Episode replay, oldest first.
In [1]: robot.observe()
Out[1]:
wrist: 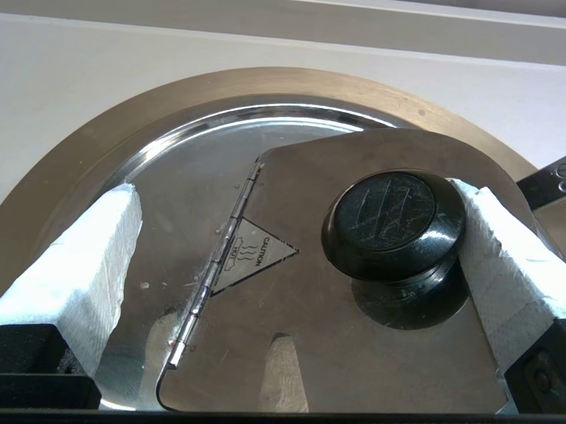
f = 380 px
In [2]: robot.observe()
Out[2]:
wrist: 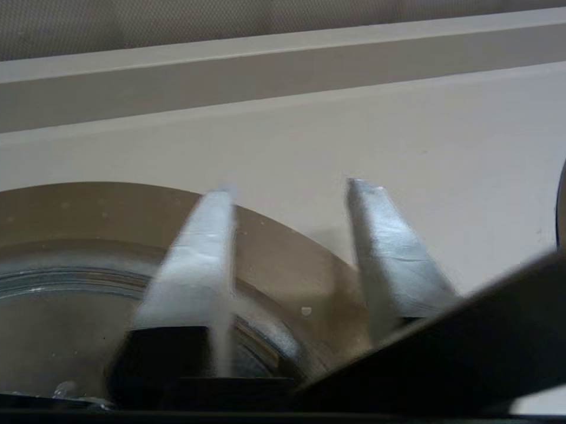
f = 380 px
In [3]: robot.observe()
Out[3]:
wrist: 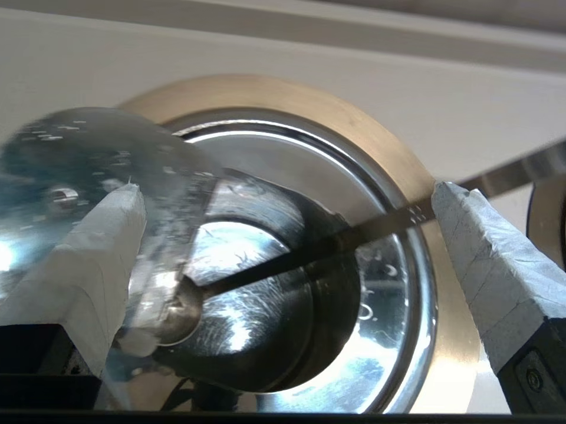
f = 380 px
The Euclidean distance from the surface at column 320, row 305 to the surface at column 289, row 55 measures 207 mm.
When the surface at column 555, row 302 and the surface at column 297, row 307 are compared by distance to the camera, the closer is the surface at column 555, row 302.
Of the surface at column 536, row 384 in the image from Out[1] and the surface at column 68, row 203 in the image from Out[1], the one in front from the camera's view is the surface at column 536, row 384 in the image from Out[1].
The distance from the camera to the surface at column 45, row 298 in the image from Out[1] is 76 mm.
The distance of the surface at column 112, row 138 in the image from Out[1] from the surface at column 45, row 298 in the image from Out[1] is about 132 mm.
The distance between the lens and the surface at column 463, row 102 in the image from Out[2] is 226 mm.
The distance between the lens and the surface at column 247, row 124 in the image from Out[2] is 204 mm.
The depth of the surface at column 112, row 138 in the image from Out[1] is 190 mm.
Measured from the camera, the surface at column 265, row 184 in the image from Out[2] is 185 mm away.
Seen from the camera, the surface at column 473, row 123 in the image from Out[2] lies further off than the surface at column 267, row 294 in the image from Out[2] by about 73 mm.
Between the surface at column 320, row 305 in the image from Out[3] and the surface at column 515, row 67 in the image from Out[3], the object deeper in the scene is the surface at column 515, row 67 in the image from Out[3].
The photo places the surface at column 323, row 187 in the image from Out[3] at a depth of 283 mm.
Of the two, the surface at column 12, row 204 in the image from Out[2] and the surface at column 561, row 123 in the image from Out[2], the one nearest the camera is the surface at column 12, row 204 in the image from Out[2].
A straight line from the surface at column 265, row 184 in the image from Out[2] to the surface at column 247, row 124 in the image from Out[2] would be 39 mm long.
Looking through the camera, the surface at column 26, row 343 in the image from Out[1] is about 67 mm away.
